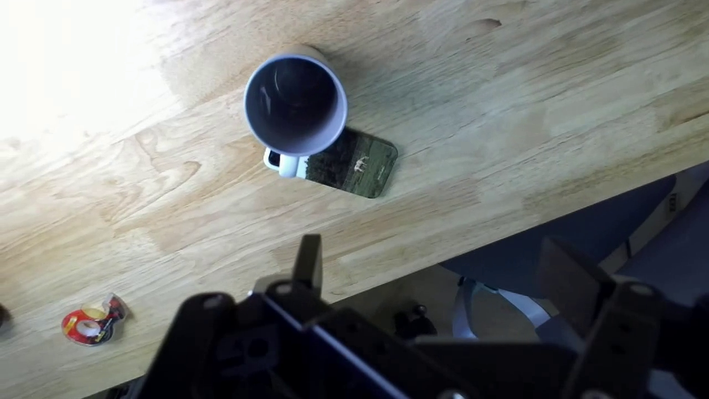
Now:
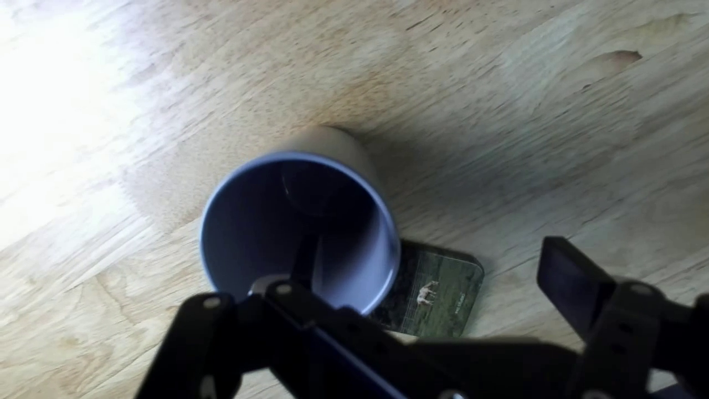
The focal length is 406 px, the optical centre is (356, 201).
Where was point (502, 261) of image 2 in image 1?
[409, 148]
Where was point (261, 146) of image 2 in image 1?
[260, 53]
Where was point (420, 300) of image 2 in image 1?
[356, 168]
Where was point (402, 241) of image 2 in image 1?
[347, 129]
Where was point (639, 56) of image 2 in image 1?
[500, 24]
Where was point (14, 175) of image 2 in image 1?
[80, 54]
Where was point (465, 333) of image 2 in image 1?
[383, 194]
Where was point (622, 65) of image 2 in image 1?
[490, 28]
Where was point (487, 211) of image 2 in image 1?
[403, 114]
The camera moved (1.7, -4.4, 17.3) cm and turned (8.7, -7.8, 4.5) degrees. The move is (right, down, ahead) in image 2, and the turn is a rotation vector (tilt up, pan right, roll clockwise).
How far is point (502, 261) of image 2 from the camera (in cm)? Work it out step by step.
Match in image 1: (409, 148)
Lens distortion: small
Corrected for the turn = (409, 148) rotated by (-8.7, 7.8, -4.5) degrees = (464, 203)
Shift in y = 203 − 261 = -58 px
Pixels from centre = 203 − 201 = 2 px
Depth = (focal length × move down − pixels from centre × move ahead) ÷ shift = (406 × (-4.4) − 2 × 17.3) ÷ (-58) = (-1786.4 − 34.6) ÷ (-58) = -1821 ÷ (-58) = 31.4 cm
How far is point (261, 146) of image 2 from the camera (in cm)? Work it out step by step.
Match in image 1: (260, 53)
Lens distortion: small
Corrected for the turn = (260, 53) rotated by (-8.7, 7.8, -4.5) degrees = (311, 128)
Shift in x = 311 − 261 = 50 px
Pixels from centre = 311 − 356 = -45 px
Depth = (focal length × move right − pixels from centre × move ahead) ÷ shift = (406 × 1.7 − (-45) × 17.3) ÷ 50 = (690.2 − (-778.5)) ÷ 50 = 1468.7 ÷ 50 = 29.4 cm
